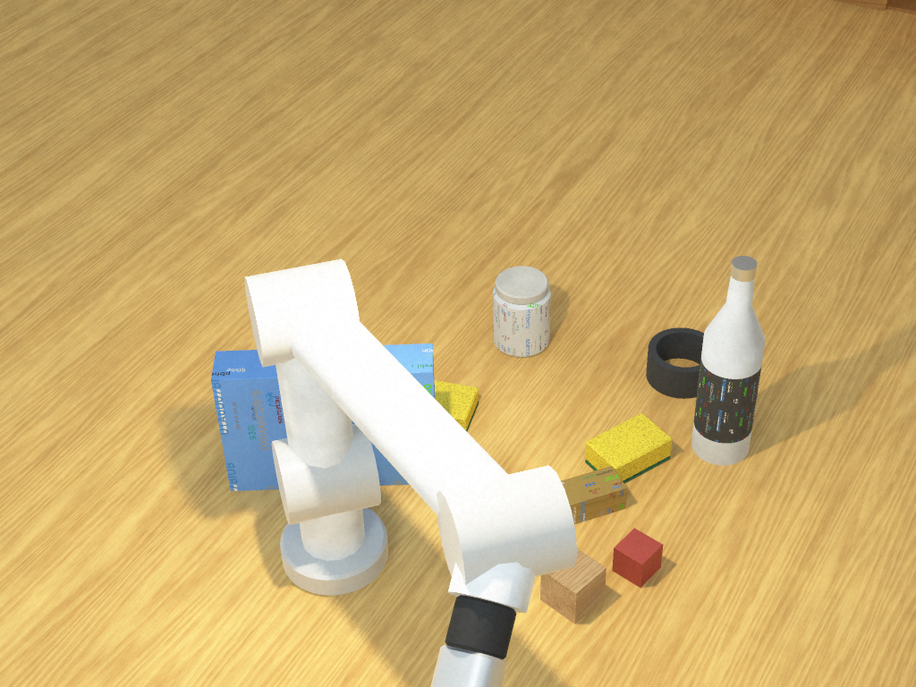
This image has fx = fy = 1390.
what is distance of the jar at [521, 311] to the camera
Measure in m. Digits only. 1.94
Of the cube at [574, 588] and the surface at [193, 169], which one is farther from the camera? surface at [193, 169]
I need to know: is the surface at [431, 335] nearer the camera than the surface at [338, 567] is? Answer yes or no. no
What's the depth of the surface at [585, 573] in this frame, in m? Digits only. 1.62
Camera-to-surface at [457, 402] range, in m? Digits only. 1.89
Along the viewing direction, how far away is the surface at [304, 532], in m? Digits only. 1.66
